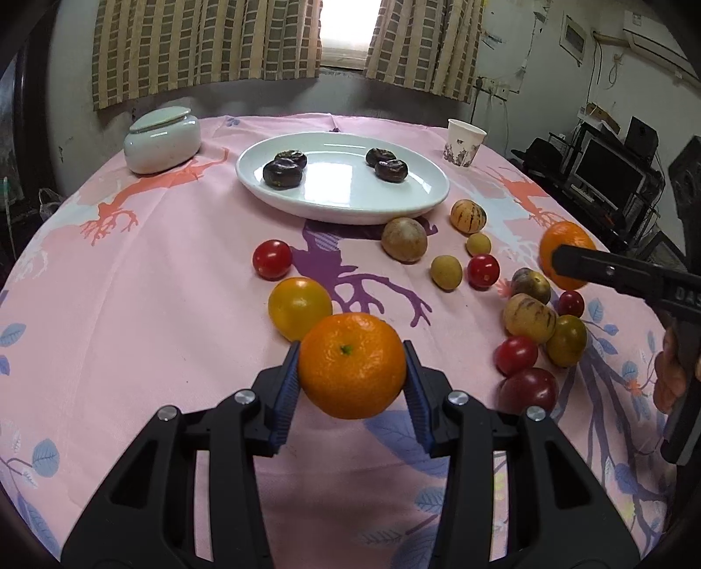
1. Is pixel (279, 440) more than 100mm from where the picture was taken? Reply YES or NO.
NO
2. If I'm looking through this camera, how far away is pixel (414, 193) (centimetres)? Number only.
31.7
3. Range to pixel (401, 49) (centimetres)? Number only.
70.1
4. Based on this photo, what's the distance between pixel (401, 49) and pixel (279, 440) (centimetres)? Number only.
110.0
